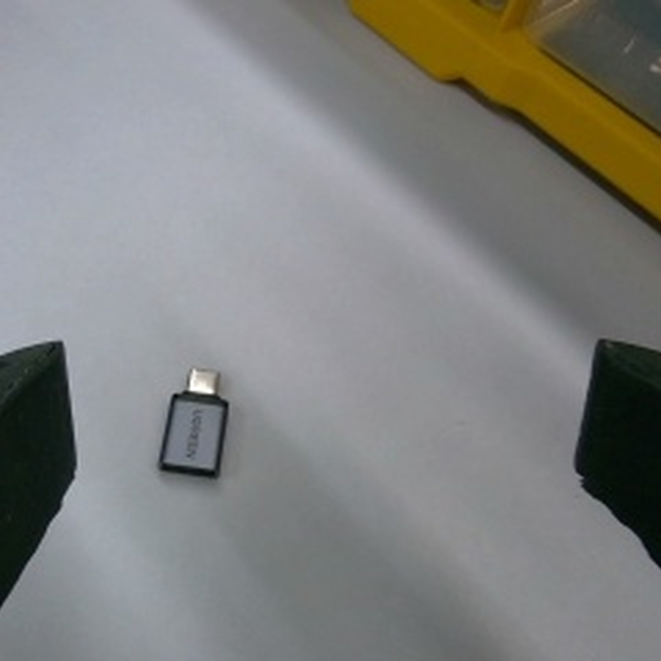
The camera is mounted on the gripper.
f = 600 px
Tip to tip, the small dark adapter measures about 26 mm.
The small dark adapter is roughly 14 mm across.
